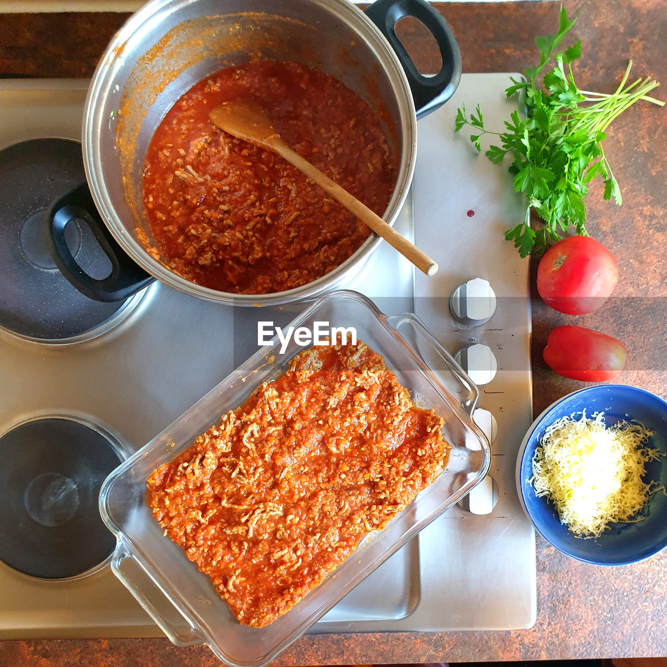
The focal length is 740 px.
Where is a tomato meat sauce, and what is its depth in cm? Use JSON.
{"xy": [297, 478], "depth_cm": 61.7}
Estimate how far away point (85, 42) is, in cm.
67.9
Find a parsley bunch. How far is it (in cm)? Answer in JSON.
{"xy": [557, 140], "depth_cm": 62.8}
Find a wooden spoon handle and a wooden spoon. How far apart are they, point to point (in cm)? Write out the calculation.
Wooden spoon handle: at (359, 210), depth ≈ 54.4 cm
Wooden spoon: at (271, 140), depth ≈ 59.8 cm
Gap in the image plane ≈ 9.6 cm
Depth gap = 59.8 - 54.4 = 5.4 cm
Total distance = sqrt(gap in the image plane^2 + depth gap^2) = sqrt(9.6^2 + 5.4^2) = 11.0 cm
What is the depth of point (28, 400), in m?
0.652
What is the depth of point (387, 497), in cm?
61.3
